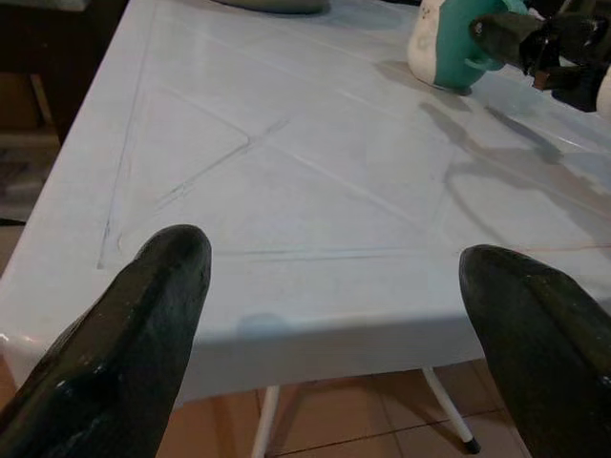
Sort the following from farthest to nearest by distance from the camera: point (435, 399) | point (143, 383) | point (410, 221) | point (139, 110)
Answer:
point (435, 399) → point (139, 110) → point (410, 221) → point (143, 383)

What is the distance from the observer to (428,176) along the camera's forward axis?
0.230 metres

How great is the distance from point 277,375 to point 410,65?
331 millimetres

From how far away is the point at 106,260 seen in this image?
0.455 ft

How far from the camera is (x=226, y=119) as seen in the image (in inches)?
9.44

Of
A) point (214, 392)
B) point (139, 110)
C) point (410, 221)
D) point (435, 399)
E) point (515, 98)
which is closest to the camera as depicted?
point (214, 392)

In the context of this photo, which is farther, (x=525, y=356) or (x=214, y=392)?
(x=214, y=392)

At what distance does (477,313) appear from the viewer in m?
0.092

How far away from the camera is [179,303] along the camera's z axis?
78 millimetres

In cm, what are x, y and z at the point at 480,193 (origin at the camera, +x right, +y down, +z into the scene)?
(9.8, -2.0, 22.6)

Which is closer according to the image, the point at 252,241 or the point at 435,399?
the point at 252,241

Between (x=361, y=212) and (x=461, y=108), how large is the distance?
0.197 metres

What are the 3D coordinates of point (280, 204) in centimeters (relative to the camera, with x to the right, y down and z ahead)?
(-1.5, -1.1, 18.4)

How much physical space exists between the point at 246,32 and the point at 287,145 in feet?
0.770

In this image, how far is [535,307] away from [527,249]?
137mm

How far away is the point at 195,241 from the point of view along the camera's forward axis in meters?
0.092

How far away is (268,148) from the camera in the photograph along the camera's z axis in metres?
0.222

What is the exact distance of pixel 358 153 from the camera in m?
0.237

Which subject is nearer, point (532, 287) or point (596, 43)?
point (532, 287)

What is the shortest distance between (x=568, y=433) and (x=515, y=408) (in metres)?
0.015

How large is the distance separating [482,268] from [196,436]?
0.850 meters

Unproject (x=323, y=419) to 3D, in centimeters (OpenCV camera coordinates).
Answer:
(2.6, 41.2, 83.6)

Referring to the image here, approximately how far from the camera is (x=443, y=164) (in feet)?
0.804
